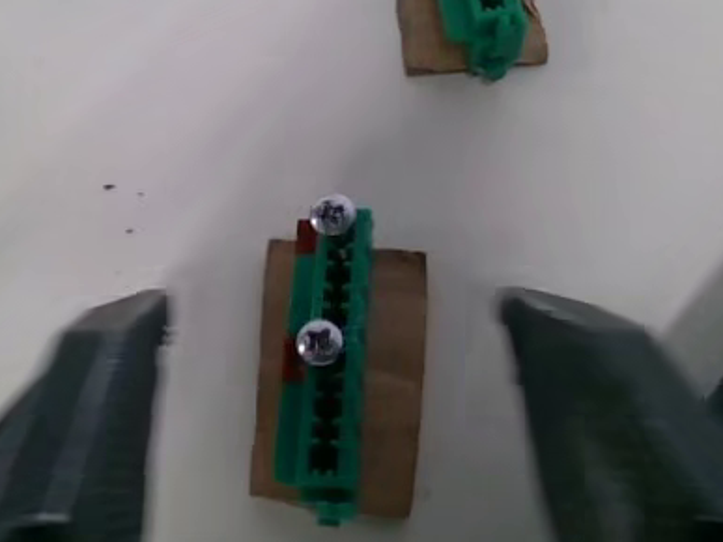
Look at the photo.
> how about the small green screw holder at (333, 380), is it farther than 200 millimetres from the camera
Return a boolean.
false
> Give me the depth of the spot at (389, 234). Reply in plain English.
Roughly 126 millimetres.
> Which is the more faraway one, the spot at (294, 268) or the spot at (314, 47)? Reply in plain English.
The more distant is the spot at (314, 47).
